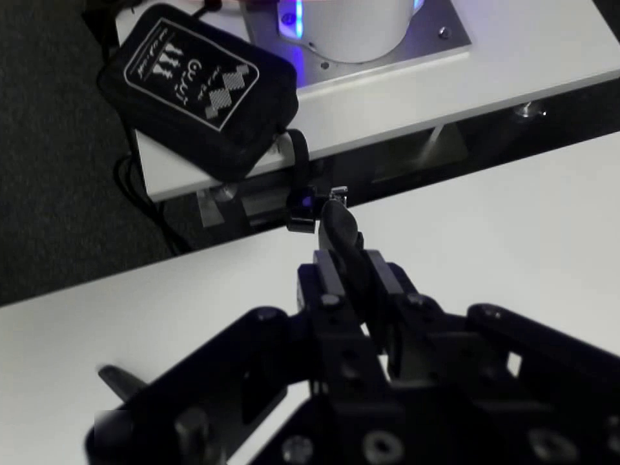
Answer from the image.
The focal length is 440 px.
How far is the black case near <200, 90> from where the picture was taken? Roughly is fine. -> about 47 cm
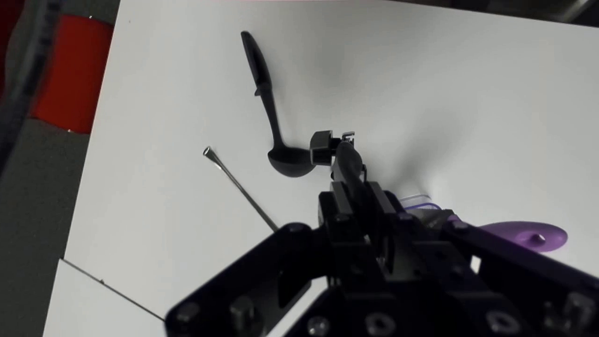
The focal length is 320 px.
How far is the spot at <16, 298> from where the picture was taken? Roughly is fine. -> about 223 cm
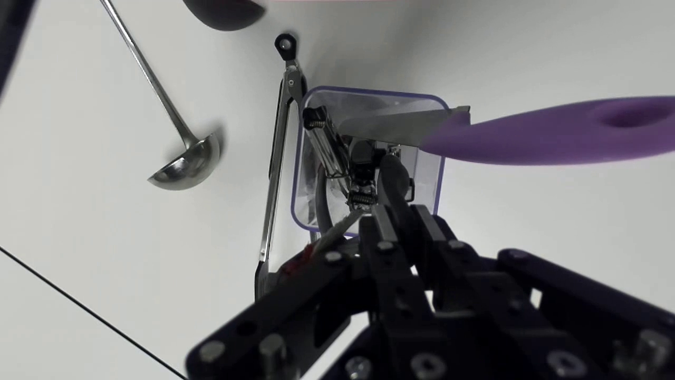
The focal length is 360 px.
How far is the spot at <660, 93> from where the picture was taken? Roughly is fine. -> about 37 cm
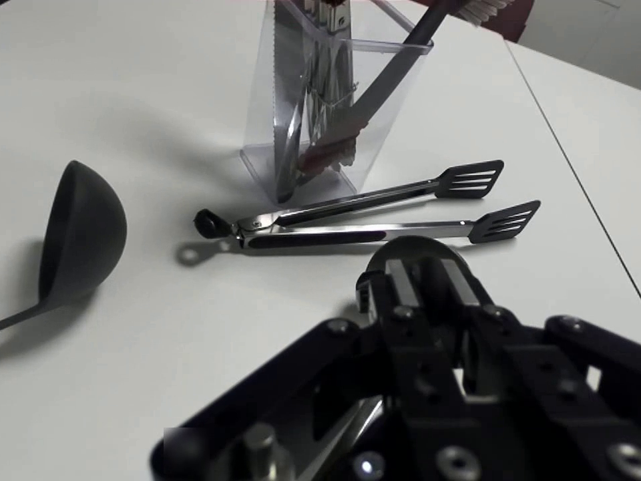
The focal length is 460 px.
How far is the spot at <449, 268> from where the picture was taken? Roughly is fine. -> about 16 cm
